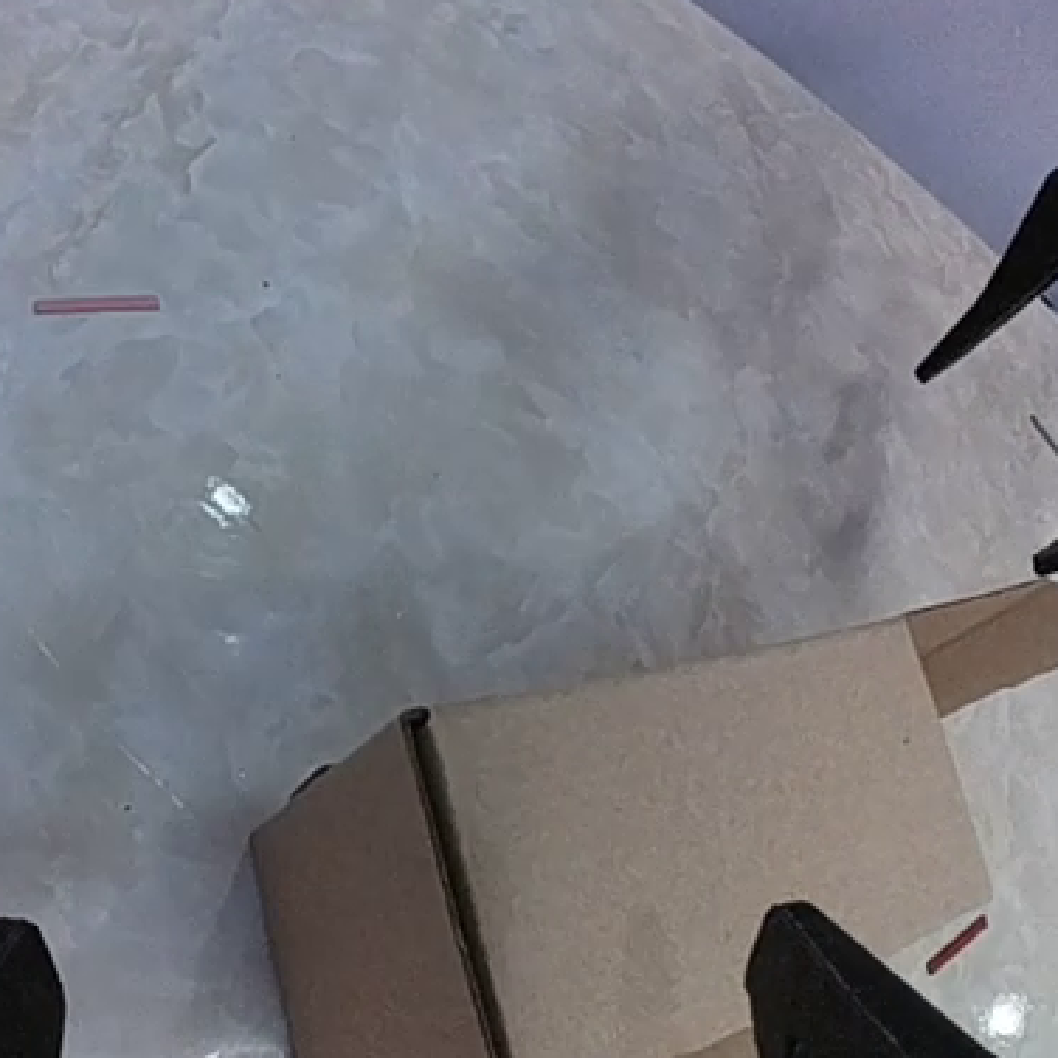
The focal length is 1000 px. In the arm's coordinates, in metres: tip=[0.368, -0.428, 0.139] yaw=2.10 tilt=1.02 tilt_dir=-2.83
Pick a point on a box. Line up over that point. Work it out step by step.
Box: pixel (519, 896)
Where the gripper would land: (215, 987)
Gap right in the picture: about 0.026 m
Gap up in the picture: about 0.010 m
Picture right, in the arm's axes = (cos(yaw), sin(yaw)) = (cos(2.10), sin(2.10)) = (-0.505, 0.863)
Picture up, in the arm's axes = (-sin(yaw), cos(yaw)) = (-0.863, -0.505)
Move = gap right * picture right + gap up * picture up = 0.026 * (-0.505, 0.863) + 0.010 * (-0.863, -0.505) = (-0.022, 0.017) m
New position = tip + move = (0.368, -0.428) + (-0.022, 0.017) = (0.346, -0.411) m
Distance to move = sqrt((-0.022)^2 + 0.017^2) = 0.028 m
Lined up before the move (within 0.02 m)? 0.028 >= 0.02, so no
